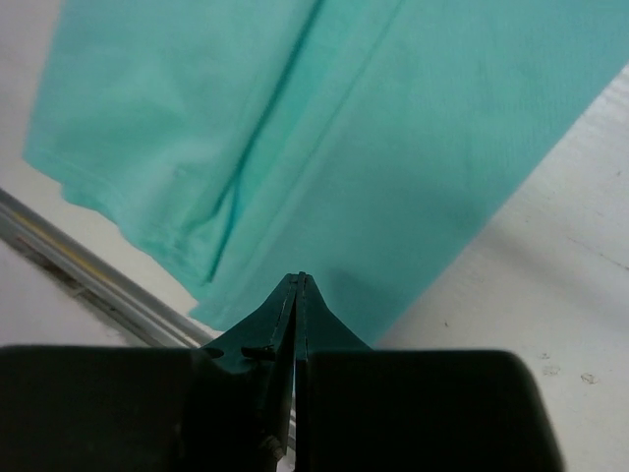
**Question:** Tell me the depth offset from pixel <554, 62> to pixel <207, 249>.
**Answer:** The gap is 7.2 centimeters.

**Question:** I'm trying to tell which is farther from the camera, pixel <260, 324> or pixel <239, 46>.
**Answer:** Pixel <239, 46> lies farther out.

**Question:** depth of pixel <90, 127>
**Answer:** Approximately 22.4 centimeters.

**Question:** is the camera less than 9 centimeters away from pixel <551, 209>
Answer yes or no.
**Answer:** No

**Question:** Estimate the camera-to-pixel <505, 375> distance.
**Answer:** Around 3.3 centimeters.

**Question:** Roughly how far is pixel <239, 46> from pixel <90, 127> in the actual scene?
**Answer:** roughly 11.0 centimeters

